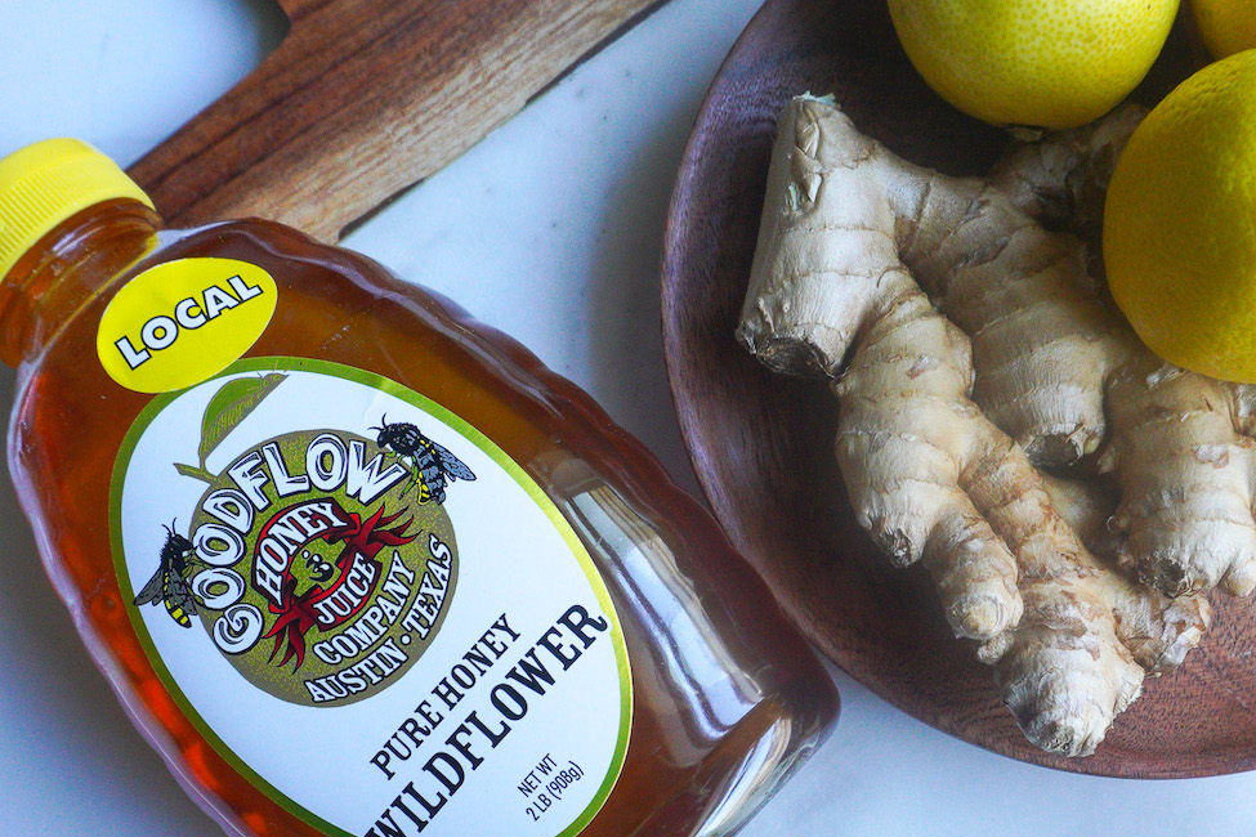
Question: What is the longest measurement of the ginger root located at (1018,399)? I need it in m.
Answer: Roughly 0.132 metres

